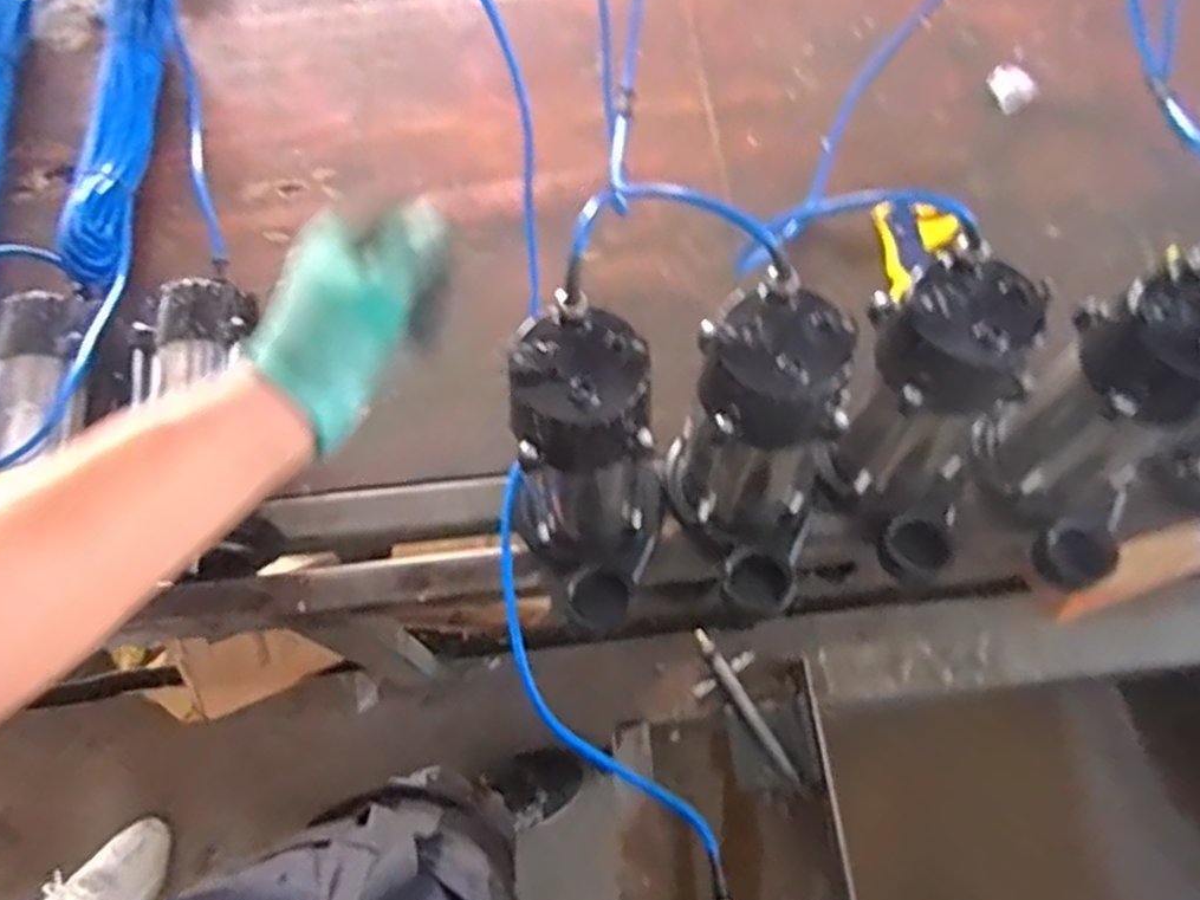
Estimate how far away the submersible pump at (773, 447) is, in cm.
60.9
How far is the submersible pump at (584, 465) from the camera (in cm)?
60.4
